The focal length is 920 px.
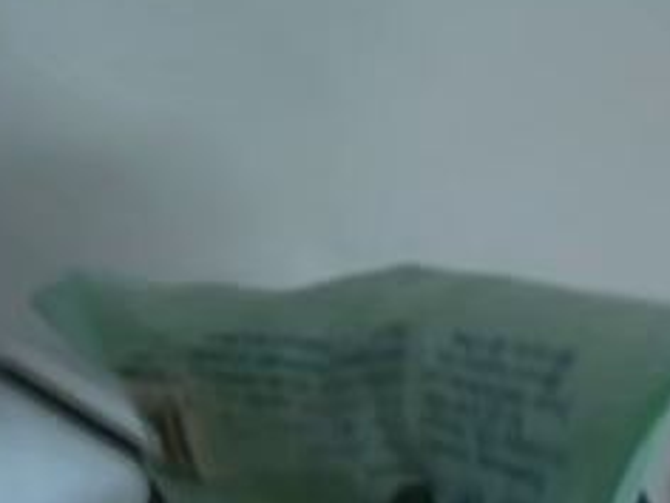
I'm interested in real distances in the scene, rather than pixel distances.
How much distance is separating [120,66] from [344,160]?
0.218ft

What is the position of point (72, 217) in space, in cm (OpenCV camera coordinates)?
(-7.7, -1.1, 29.5)

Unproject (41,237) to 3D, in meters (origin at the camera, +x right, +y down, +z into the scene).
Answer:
(-0.088, -0.005, 0.303)

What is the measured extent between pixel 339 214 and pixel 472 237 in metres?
0.038

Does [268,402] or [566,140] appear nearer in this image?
[268,402]

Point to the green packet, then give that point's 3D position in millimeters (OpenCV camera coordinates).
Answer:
[398,433], at (7, 19, 96)

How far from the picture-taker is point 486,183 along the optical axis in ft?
0.802

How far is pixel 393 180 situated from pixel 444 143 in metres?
0.019

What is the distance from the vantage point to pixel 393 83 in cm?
24.0

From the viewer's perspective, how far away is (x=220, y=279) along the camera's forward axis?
0.949 feet

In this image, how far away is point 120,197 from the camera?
0.286 m

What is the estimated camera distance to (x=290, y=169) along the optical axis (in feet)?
0.859

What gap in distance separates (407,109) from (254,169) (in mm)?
50

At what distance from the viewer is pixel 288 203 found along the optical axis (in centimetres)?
26.8

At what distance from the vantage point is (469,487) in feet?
0.272

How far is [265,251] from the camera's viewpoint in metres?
0.278
